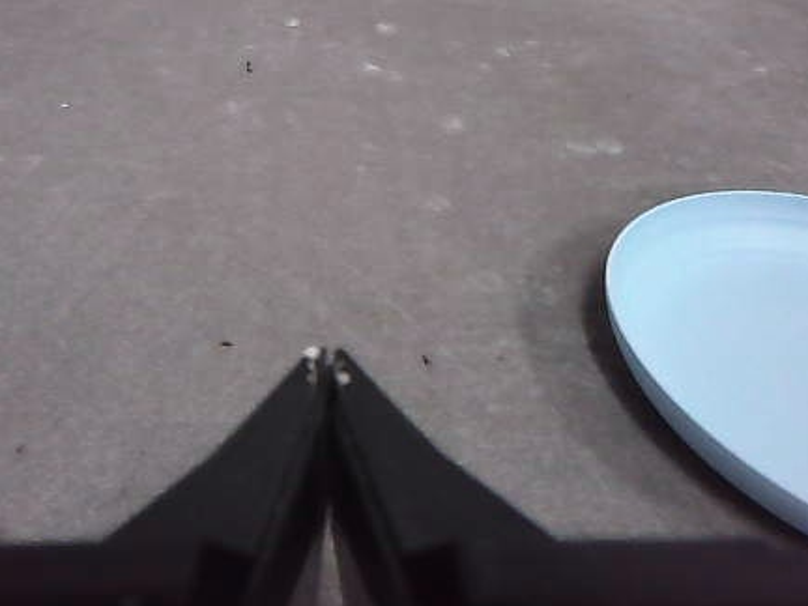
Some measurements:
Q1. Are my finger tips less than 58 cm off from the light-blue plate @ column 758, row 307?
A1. yes

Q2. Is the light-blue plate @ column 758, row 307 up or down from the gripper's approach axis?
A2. down

